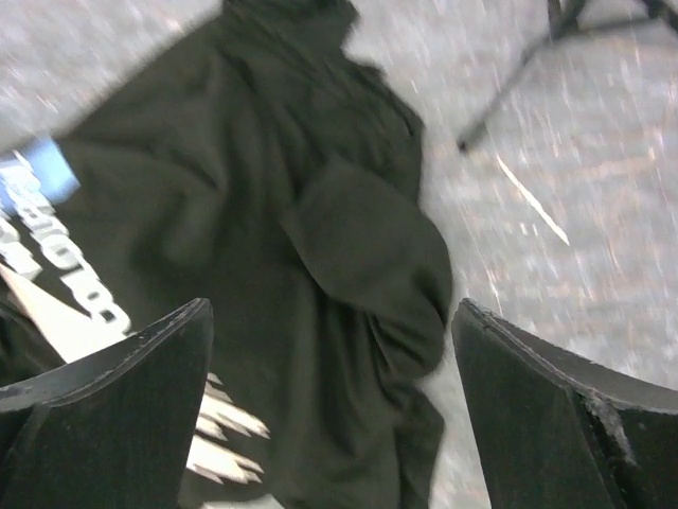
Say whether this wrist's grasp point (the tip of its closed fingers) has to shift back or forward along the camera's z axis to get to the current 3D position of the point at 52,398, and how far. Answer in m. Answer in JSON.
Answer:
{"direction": "back", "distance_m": 0.079}

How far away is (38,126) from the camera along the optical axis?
315mm

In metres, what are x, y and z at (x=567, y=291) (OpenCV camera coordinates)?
(0.139, 0.022, 0.278)

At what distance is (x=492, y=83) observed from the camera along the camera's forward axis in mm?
318

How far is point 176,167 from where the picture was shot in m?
0.223

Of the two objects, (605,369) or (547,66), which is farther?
(547,66)

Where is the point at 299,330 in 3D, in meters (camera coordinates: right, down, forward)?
(-0.020, 0.039, 0.235)

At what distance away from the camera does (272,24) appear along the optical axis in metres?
0.327

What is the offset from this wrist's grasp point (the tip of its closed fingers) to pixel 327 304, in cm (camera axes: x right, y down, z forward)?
(-0.4, 1.0, 9.6)

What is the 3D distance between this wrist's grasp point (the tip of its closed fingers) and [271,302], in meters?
0.088

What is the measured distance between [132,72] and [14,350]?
0.654ft

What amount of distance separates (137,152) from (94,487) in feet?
0.598

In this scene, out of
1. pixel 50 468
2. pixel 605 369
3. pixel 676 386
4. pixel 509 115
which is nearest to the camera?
pixel 50 468

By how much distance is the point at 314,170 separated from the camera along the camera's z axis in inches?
10.53

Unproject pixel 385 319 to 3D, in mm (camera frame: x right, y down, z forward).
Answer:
(24, 34, 237)

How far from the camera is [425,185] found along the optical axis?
0.976ft

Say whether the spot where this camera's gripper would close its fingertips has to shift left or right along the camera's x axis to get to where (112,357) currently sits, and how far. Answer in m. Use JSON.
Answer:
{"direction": "left", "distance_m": 0.044}

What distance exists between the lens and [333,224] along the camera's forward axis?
0.245m

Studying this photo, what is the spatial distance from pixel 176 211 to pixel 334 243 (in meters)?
0.080

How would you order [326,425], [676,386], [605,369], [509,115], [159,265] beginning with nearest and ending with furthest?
[605,369]
[159,265]
[326,425]
[676,386]
[509,115]

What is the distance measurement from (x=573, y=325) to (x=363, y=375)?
0.133 meters

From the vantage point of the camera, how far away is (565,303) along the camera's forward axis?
0.276m

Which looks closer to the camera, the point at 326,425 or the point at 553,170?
the point at 326,425

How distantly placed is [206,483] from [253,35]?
0.287 m

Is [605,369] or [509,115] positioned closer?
[605,369]

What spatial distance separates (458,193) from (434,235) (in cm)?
5.7

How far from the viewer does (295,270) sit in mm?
243
